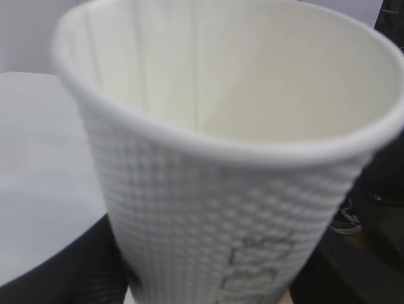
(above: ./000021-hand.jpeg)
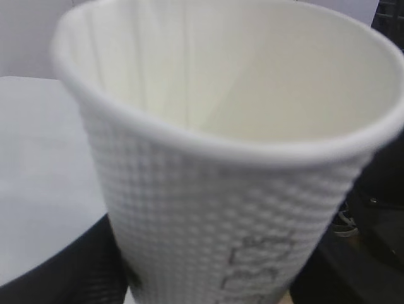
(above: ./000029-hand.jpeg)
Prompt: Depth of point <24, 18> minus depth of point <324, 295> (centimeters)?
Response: ~42.2 cm

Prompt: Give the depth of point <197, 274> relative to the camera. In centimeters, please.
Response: ~7.6 cm

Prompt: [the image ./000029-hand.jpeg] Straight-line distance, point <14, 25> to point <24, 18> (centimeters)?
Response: ~2.0 cm

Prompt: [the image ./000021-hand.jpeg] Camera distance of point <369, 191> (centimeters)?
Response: ~30.7 cm

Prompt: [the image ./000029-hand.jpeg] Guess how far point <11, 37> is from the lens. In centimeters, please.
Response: ~51.2 cm

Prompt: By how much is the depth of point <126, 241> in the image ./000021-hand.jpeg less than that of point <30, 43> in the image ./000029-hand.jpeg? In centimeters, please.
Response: 43.9 cm

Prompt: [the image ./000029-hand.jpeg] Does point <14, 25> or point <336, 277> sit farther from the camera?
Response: point <14, 25>

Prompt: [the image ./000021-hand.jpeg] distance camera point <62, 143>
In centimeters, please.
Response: ~40.8 cm

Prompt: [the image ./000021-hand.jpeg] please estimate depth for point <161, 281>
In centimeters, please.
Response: ~8.3 cm

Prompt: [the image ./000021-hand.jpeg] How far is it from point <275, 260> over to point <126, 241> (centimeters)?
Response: ~4.1 cm

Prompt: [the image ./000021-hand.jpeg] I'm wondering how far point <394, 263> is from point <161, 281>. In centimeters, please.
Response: ~25.7 cm

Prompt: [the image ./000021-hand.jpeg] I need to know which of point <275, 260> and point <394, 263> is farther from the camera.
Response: point <394, 263>

